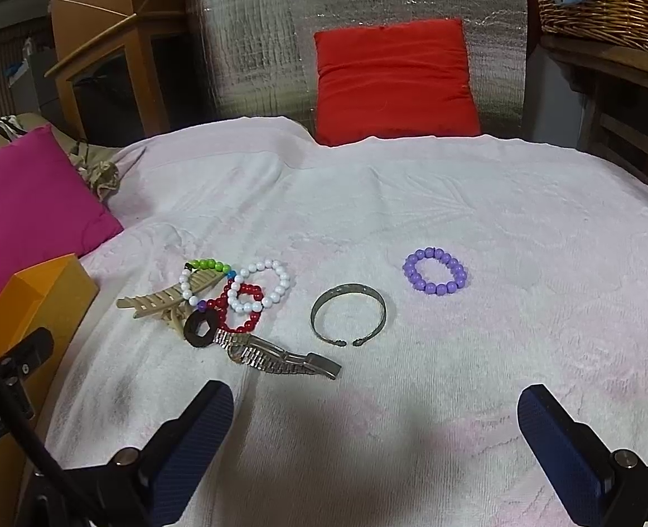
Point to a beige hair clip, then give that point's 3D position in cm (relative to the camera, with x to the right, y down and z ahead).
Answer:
(155,305), at (-16.1, 3.7, 29.6)

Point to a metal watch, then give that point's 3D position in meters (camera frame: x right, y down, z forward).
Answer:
[284, 358], at (-0.032, 0.072, 0.255)

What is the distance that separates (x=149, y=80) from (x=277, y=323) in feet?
2.936

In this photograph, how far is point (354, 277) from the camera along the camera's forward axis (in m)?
0.311

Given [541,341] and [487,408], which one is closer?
[487,408]

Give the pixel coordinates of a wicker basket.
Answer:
[618,3]

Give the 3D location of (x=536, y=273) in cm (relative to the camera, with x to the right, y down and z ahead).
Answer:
(19.7, 0.8, 27.6)

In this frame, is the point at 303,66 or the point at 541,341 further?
the point at 303,66

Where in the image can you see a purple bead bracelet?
[435,272]

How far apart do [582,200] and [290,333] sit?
421mm

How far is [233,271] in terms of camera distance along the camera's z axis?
0.350 metres

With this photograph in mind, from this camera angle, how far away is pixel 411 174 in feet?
1.598

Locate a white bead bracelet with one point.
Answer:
(261, 284)

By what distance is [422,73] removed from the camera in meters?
0.726

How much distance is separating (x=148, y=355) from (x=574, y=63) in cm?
102.4

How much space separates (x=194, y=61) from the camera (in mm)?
924

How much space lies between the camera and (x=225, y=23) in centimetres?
84.0

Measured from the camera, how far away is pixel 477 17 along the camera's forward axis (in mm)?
697

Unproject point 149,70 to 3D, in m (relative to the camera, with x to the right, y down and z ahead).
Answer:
(-0.516, -0.547, 0.773)

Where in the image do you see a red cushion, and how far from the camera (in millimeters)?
(395, 81), 735 millimeters

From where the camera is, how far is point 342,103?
767 millimetres

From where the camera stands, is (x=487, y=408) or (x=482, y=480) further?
(x=487, y=408)

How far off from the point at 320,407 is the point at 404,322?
9.4 cm
